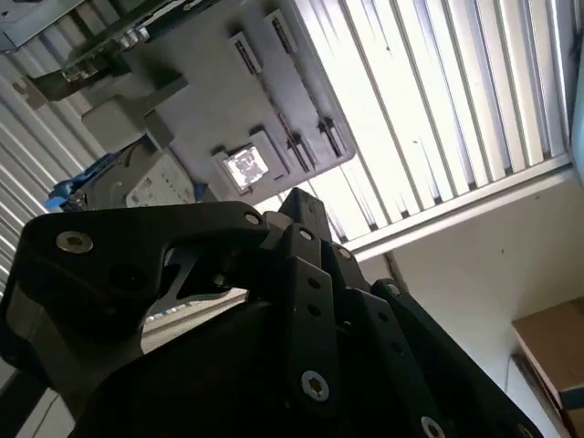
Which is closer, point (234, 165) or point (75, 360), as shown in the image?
point (75, 360)

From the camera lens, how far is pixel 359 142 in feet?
1.25

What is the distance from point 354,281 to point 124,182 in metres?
0.24

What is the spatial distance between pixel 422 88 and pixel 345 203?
14.5 centimetres

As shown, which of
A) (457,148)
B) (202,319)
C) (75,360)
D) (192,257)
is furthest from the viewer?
(202,319)

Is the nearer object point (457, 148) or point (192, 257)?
point (192, 257)

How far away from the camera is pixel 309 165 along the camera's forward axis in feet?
1.25

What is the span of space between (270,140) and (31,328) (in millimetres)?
319

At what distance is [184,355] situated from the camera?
0.07 metres

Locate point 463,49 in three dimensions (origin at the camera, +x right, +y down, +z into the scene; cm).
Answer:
(16.0, -15.7, 33.3)

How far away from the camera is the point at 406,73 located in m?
0.34

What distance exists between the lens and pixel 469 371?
8.7 cm

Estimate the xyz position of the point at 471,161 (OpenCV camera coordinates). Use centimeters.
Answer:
(19.6, -6.2, 39.0)

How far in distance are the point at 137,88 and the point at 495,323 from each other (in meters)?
0.93

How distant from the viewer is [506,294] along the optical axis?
2.712 feet

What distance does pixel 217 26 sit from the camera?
318 mm

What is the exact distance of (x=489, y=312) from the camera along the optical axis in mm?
860

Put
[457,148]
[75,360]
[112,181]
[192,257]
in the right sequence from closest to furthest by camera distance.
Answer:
[75,360] → [192,257] → [112,181] → [457,148]

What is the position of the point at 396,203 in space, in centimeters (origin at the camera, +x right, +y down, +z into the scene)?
(12.2, -1.7, 41.9)

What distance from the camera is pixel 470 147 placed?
15.05 inches

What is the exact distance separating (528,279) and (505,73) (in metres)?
0.63

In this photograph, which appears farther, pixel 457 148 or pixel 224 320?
pixel 457 148

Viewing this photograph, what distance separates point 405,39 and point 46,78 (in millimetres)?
294
